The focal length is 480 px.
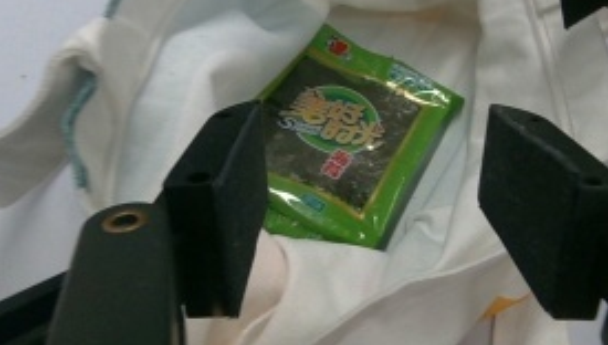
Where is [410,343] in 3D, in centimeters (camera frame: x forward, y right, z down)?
(18.7, 4.2, 6.7)

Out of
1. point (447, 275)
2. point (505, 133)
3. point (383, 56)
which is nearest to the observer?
point (505, 133)

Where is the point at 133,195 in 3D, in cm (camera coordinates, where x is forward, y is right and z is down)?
(16.6, -5.7, 0.8)

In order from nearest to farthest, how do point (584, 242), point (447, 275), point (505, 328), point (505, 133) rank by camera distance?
point (584, 242) → point (505, 133) → point (447, 275) → point (505, 328)

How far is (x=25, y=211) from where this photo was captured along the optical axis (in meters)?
0.251

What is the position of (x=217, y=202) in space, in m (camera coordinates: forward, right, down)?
(0.079, -0.014, 0.005)

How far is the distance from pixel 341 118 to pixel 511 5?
121 millimetres

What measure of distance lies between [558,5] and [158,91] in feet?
0.709

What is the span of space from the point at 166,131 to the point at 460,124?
19.3 centimetres

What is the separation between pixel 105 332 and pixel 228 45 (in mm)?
177

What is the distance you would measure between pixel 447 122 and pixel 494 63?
45mm

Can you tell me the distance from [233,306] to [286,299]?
0.103 metres

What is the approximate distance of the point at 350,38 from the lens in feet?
1.105

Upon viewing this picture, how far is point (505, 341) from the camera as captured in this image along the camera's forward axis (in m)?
0.232

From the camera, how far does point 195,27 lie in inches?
8.33

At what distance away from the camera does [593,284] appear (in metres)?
0.080

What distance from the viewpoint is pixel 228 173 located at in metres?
0.085

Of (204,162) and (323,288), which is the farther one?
(323,288)

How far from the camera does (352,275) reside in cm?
20.9

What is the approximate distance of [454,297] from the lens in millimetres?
192

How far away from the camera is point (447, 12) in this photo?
33.2 centimetres

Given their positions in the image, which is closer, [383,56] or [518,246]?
[518,246]

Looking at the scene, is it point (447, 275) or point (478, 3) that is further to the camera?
point (478, 3)
